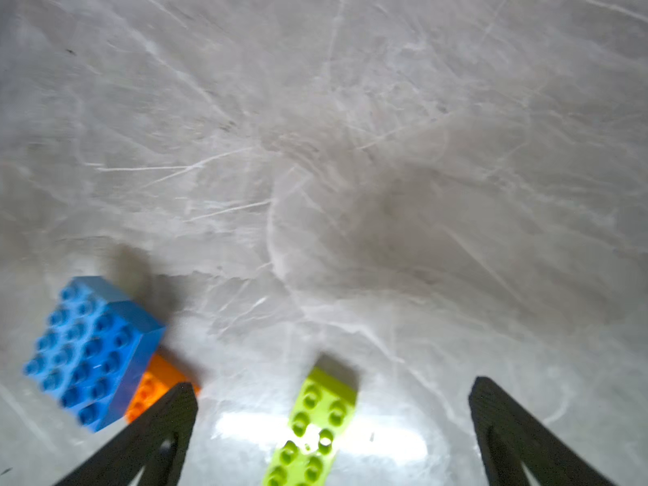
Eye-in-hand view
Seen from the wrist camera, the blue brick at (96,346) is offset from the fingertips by 13.7cm left.
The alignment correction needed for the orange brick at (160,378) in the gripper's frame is 10.9cm left and 6.8cm down.
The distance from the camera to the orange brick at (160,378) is 18.0cm.
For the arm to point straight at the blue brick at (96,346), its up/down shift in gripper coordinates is 3.7cm down.
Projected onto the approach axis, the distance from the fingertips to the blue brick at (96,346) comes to 5.5cm.
